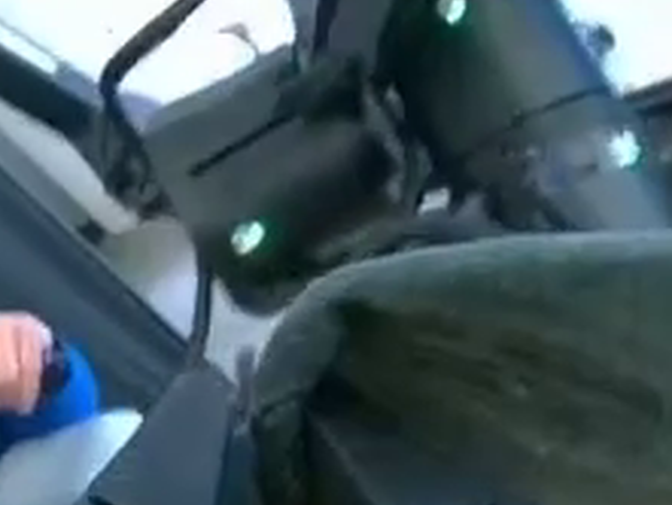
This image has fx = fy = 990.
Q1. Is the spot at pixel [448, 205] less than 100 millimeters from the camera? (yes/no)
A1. No

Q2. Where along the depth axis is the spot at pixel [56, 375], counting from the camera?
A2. ~80.5 centimeters

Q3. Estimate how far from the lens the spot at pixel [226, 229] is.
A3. ~30.7 centimeters

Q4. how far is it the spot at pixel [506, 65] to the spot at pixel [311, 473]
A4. ~21.6 centimeters

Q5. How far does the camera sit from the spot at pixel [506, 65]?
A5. ~28.9 centimeters

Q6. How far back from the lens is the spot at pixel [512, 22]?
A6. ~29.4 centimeters

